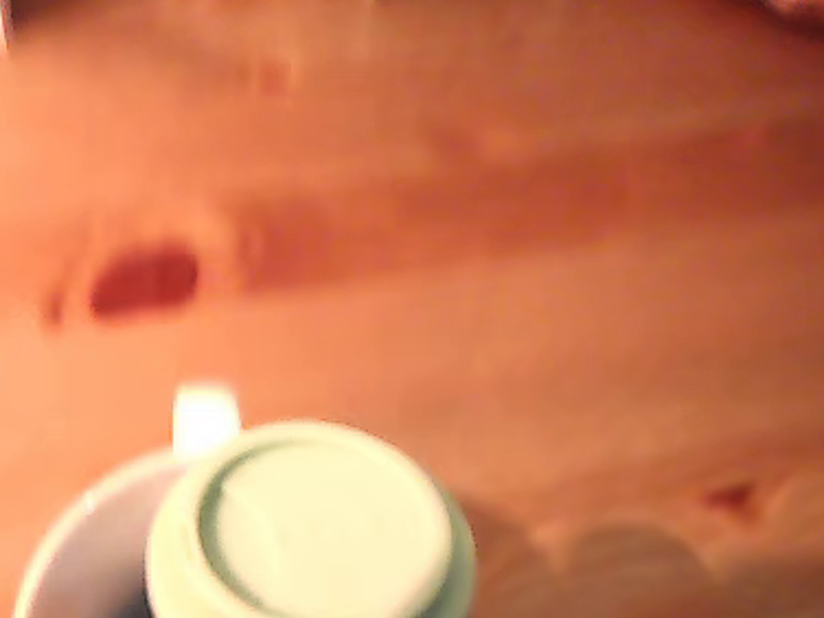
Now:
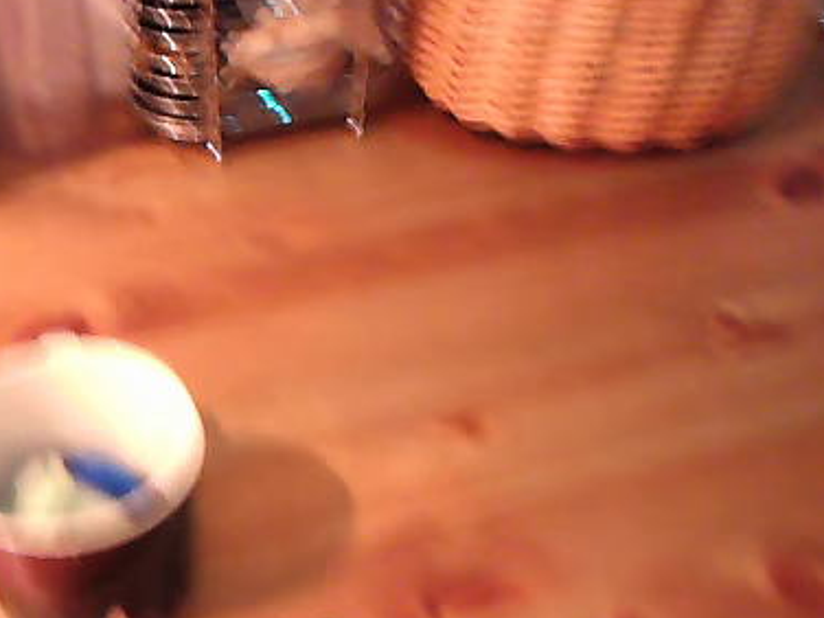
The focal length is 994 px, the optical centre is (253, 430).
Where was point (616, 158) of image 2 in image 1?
out of view
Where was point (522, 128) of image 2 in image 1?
[812, 3]
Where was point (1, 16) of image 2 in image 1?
out of view
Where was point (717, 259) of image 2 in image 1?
out of view
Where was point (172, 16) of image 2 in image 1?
out of view
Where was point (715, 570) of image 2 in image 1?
out of view
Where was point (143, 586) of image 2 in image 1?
out of view
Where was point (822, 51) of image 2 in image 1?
out of view
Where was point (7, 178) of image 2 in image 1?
out of view
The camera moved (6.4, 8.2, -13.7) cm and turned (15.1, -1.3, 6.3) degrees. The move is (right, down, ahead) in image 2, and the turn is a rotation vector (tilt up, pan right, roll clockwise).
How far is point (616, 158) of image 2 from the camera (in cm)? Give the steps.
Match in image 1: out of view, so can't triangulate
Estimated depth ≈ 55.4 cm
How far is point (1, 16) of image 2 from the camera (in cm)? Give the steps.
Match in image 1: out of view, so can't triangulate
Estimated depth ≈ 54.3 cm
